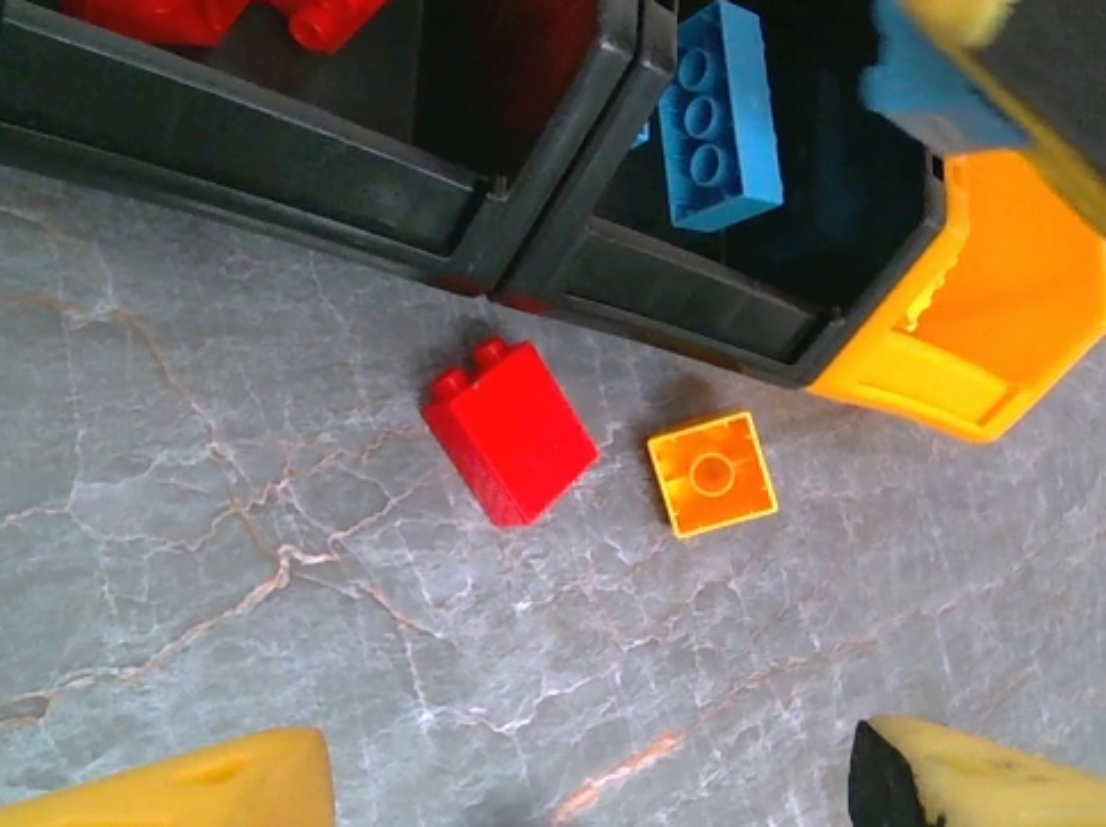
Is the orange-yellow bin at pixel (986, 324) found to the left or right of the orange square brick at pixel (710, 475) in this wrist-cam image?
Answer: right
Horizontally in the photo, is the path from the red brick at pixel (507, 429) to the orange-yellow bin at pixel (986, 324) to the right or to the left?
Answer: right
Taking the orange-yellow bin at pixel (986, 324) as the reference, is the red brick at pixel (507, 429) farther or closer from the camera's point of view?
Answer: closer
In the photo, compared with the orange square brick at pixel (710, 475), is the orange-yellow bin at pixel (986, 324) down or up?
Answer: up
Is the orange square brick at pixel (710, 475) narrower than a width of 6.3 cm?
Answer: yep
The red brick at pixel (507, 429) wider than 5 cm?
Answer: nope
